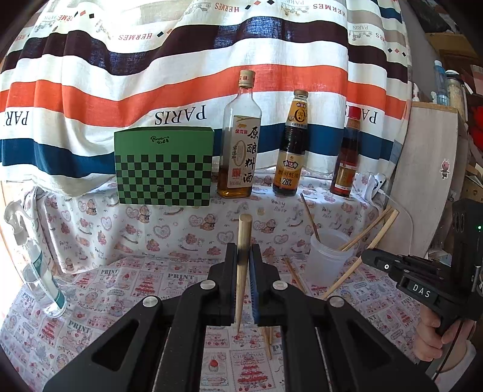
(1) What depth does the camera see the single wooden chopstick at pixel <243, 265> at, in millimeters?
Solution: 122 millimeters.
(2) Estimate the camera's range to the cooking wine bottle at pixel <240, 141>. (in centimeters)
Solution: 32.8 centimeters.
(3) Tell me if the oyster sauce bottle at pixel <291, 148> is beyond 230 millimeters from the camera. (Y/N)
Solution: Y.
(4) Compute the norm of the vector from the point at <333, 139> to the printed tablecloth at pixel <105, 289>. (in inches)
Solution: 22.4 inches.
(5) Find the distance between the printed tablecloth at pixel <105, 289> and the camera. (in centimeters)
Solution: 26.7 centimeters.
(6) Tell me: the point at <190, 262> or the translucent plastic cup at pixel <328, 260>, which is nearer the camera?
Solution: The translucent plastic cup at pixel <328, 260>.
